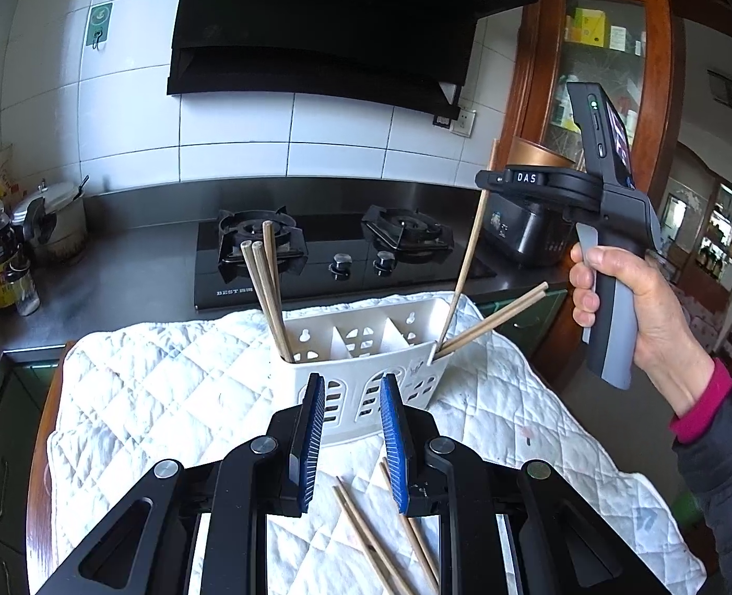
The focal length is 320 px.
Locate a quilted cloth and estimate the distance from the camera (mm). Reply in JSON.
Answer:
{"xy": [166, 383], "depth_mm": 353}

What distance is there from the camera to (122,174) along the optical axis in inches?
26.77

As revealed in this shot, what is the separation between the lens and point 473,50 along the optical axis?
2.872ft

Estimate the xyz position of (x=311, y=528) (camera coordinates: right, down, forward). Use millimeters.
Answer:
(-49, 221, 247)

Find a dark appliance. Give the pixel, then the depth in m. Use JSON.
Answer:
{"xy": [527, 231], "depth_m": 0.861}

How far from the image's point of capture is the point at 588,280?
0.644 feet

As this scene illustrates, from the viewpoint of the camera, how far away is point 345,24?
2.057ft

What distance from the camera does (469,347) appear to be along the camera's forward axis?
1.707ft

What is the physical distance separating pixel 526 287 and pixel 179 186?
1.021 meters

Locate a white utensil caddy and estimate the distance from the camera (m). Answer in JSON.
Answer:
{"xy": [359, 362], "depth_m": 0.266}

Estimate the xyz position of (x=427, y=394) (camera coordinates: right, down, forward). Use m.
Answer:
(0.076, 0.116, 0.374)

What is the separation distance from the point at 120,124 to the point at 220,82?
0.312 m

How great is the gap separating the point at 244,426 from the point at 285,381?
0.129 meters

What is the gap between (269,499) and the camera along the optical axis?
68 millimetres

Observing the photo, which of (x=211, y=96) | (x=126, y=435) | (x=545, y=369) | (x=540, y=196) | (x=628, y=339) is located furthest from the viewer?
(x=545, y=369)

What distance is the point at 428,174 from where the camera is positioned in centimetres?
112.1

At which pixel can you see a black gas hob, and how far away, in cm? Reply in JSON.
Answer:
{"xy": [339, 257], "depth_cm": 69.8}

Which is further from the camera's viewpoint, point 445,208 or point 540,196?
point 445,208

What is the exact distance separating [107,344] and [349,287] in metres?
0.471

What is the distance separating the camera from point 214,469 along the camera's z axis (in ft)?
0.242
